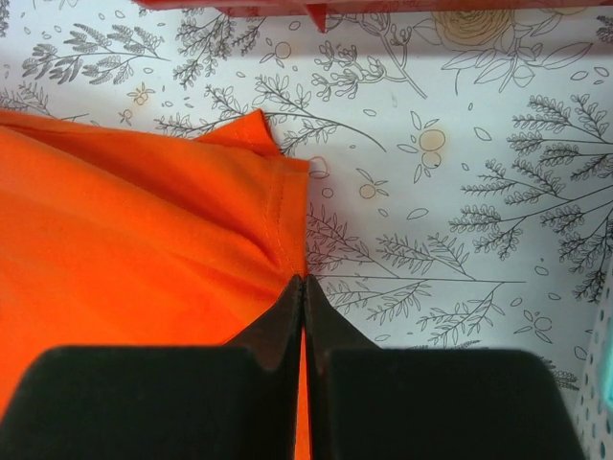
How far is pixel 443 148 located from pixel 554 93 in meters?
0.05

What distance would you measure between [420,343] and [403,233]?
0.07m

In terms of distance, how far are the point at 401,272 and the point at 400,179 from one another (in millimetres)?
52

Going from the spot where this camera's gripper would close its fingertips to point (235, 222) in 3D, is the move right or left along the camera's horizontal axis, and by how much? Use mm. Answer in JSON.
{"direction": "left", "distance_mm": 38}

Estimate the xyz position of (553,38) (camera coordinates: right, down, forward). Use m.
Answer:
(0.114, -0.090, 0.172)

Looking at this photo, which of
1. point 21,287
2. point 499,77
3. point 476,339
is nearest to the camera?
point 499,77

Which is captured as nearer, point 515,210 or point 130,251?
point 515,210

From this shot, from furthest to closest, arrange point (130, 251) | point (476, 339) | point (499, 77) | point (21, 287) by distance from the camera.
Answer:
point (21, 287) → point (130, 251) → point (476, 339) → point (499, 77)

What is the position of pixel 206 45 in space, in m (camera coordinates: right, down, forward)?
(-0.058, -0.108, 0.215)

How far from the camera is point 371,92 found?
197 millimetres

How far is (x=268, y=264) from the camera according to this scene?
209 millimetres

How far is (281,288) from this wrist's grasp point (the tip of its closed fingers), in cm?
6.4

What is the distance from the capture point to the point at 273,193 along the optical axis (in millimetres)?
202

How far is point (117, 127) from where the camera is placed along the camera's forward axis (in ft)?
0.79

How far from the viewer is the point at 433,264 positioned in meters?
0.21

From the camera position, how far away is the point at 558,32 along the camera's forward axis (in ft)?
0.56

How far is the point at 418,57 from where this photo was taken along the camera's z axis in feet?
0.62

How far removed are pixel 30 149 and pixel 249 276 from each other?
153 mm

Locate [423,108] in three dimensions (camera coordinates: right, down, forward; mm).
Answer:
(60, -64, 192)

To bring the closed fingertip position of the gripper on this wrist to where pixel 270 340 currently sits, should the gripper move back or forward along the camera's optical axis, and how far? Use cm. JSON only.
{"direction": "back", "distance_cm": 6.6}

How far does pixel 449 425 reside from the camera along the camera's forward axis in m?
0.03

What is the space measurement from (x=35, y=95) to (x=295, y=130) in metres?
0.18

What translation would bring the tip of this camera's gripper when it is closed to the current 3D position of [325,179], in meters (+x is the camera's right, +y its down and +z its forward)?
(0.012, -0.050, 0.063)

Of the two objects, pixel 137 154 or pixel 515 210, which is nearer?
pixel 515 210

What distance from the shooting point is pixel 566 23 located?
0.17 metres

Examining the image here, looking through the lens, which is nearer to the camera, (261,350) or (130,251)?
(261,350)

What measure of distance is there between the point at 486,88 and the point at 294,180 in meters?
0.11
